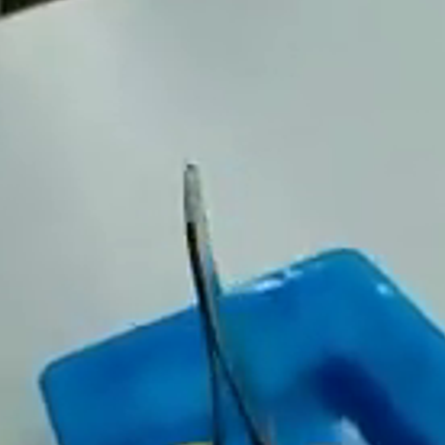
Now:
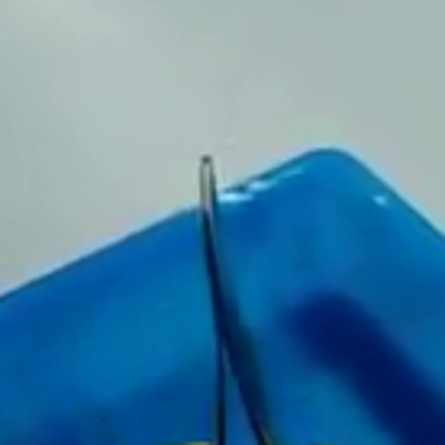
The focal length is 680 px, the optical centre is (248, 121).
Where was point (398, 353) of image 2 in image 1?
[387, 404]
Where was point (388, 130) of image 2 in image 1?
[391, 227]
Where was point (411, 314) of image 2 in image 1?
[398, 375]
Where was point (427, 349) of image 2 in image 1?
[409, 402]
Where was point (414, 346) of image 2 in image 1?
[399, 399]
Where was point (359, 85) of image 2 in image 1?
[369, 186]
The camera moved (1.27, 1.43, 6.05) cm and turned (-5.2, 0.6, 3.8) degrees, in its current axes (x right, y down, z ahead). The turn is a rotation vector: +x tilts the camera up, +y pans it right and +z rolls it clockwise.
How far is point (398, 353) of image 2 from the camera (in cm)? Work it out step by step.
In image 1: (387, 404)
Lens distortion: too large to triangulate
Depth ≈ 17.9 cm
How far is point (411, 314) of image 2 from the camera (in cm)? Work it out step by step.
In image 1: (398, 375)
Lens distortion: too large to triangulate
Depth ≈ 16.6 cm
